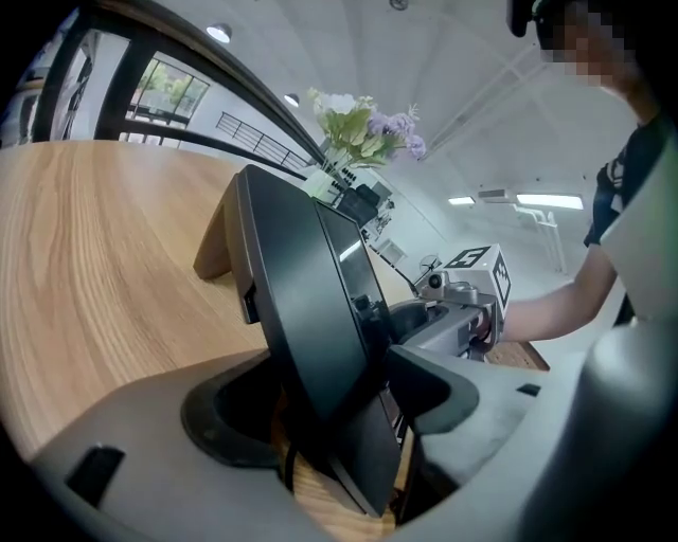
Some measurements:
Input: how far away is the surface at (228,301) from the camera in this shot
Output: 0.119 m
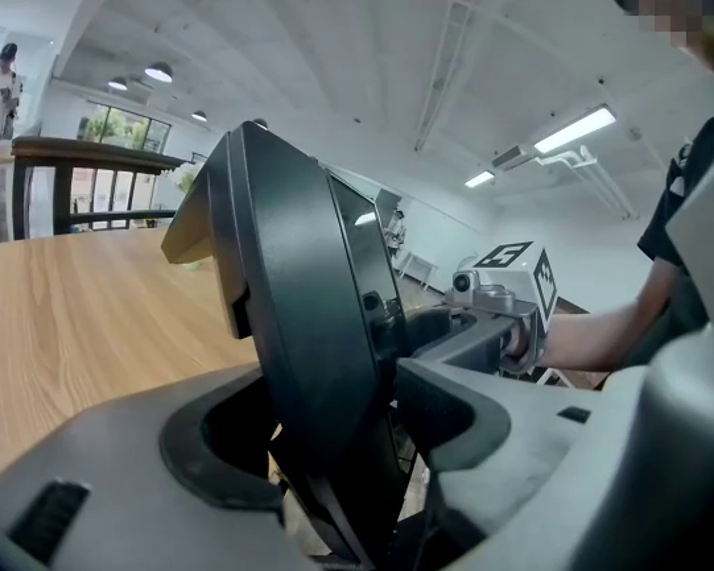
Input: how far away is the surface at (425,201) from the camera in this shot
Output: 4.989 m
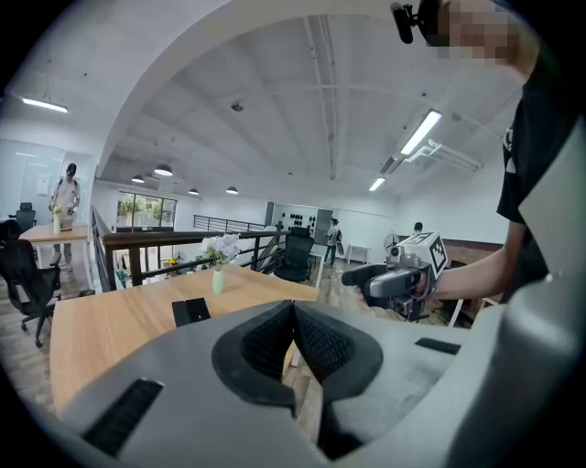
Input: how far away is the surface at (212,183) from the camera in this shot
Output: 6.551 m
